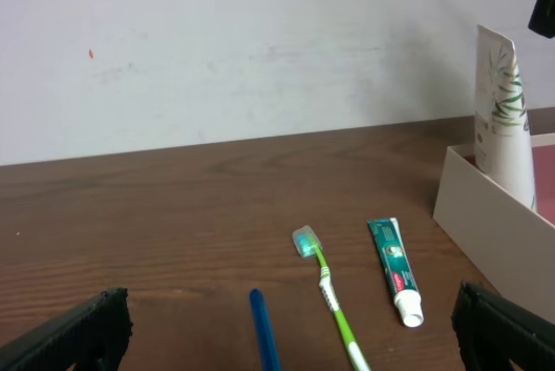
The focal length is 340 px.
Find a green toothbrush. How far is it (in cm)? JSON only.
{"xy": [306, 241], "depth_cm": 36.3}
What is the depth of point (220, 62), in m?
0.56
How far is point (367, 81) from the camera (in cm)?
60.6
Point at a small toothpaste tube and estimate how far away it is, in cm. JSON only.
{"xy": [383, 227], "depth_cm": 36.7}
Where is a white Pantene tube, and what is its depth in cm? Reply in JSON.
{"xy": [503, 149], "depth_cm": 28.5}
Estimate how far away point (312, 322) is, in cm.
29.0
